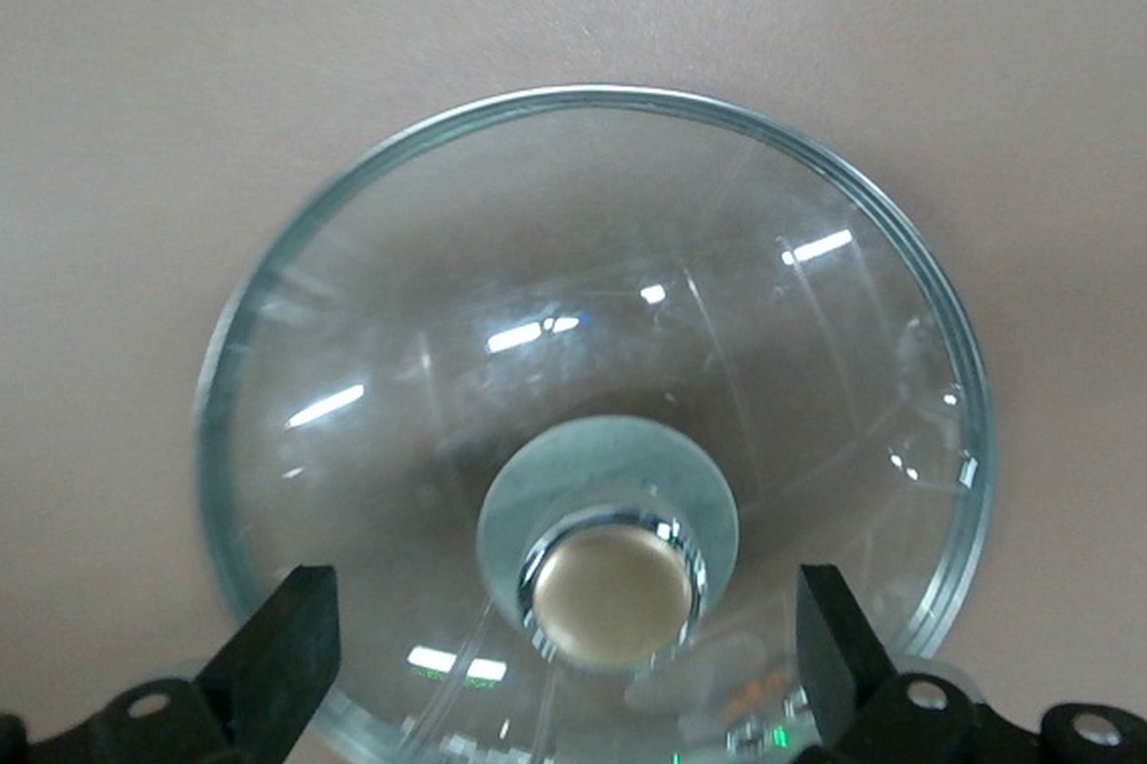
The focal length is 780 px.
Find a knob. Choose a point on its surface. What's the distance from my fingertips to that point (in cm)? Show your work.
Where the fingertips would meet: at (570, 584), depth ≈ 16.4 cm
Knob: at (613, 595), depth ≈ 17.8 cm
Ahead = object depth - fingertip depth = 17.8 - 16.4 = 1.4 cm
Right of the fingertips ≈ 0.9 cm
Down from the fingertips ≈ 0.8 cm
Distance = √(ahead² + right² + down²) = √(1.4² + 0.9² + 0.8²) = 1.8 cm
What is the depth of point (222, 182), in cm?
22.0
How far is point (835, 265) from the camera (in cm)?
22.7
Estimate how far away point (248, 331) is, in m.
0.23
